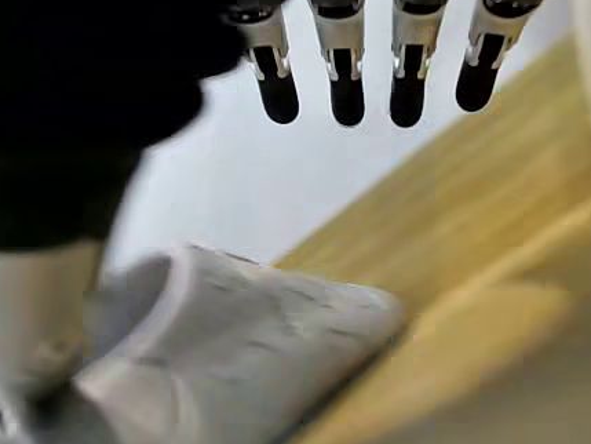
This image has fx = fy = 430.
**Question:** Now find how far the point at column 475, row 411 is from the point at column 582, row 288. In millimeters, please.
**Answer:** 41 millimeters or so.

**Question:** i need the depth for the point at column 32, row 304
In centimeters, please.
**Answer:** Estimated at 9.3 centimeters.

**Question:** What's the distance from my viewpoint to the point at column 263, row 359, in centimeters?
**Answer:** That's 11.7 centimeters.

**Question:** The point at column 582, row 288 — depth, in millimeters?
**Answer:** 94 millimeters from the camera.

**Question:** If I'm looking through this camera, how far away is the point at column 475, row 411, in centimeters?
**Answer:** About 7.7 centimeters from the camera.

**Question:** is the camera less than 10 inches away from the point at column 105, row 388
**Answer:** yes

